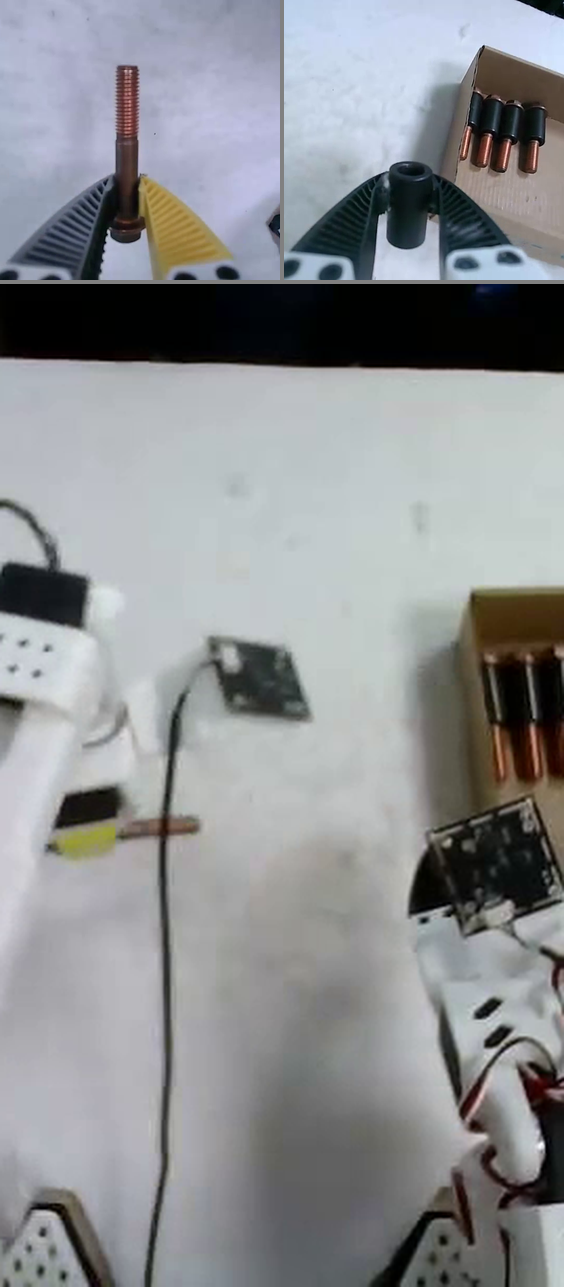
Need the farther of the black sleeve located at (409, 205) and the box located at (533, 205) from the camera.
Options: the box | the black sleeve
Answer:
the box
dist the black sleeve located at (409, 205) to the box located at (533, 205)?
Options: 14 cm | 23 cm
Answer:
14 cm
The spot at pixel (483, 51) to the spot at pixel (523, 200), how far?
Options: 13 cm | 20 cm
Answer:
13 cm
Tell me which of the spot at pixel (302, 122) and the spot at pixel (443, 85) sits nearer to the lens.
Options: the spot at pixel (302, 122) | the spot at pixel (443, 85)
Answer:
the spot at pixel (302, 122)
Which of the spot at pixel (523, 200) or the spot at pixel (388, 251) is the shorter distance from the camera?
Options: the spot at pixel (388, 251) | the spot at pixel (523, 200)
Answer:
the spot at pixel (388, 251)
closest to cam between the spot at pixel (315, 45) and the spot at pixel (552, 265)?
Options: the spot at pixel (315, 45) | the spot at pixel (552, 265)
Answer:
the spot at pixel (552, 265)
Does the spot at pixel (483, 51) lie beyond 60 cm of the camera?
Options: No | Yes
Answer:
No
